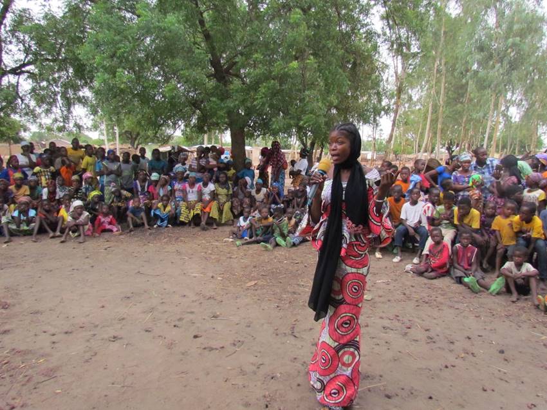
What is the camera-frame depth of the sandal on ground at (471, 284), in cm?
475.4
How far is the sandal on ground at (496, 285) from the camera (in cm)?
468.0
